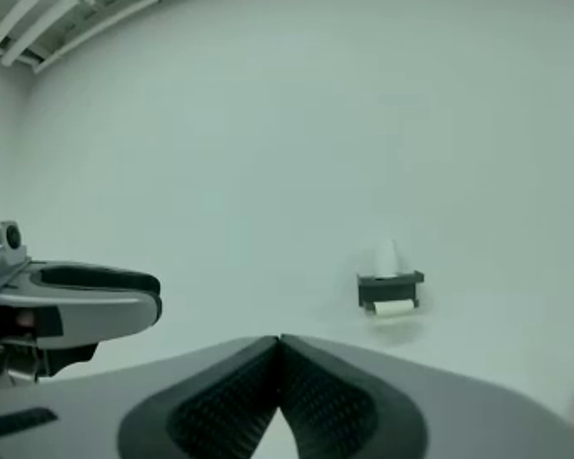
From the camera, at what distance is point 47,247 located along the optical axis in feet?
3.314

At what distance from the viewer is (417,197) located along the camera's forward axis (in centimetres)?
68.2

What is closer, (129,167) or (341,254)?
(341,254)

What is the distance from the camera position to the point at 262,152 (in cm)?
78.4

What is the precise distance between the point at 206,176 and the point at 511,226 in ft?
3.234

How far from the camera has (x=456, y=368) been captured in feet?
2.050

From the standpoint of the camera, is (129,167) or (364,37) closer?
(364,37)

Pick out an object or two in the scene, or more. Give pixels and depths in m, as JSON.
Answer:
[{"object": "holder", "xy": [387, 289], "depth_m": 0.639}]

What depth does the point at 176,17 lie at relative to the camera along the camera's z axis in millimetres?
927

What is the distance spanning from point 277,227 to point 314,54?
0.625 meters

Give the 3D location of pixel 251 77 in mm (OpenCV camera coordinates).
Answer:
(-128, -548, 814)

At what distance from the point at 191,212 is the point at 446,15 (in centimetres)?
120.5

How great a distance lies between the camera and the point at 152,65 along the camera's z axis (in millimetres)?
926

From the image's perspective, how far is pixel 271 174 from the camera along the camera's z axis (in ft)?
2.537

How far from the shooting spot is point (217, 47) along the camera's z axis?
85.6 cm

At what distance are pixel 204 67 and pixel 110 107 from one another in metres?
0.524

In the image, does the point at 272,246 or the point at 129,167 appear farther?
the point at 129,167

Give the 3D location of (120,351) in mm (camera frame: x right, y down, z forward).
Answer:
(-669, 507, 867)
